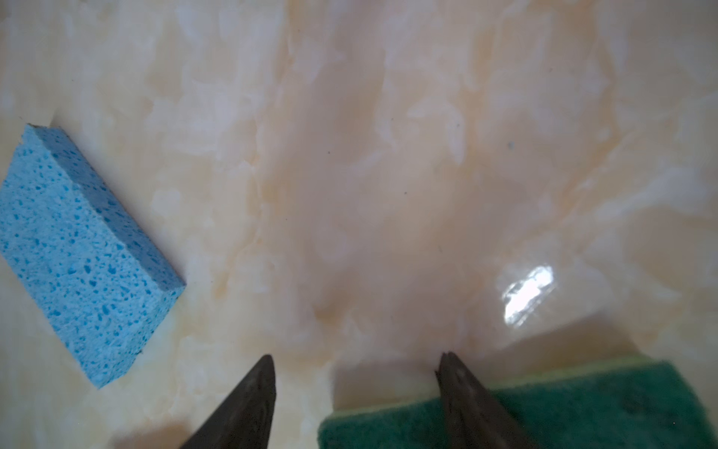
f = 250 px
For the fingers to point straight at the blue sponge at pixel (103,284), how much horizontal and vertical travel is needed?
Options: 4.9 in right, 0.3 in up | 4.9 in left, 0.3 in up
4.9 in left, 0.3 in up

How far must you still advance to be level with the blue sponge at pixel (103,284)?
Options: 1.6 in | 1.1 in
1.6 in

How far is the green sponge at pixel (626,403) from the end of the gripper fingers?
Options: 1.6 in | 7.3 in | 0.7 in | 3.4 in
3.4 in

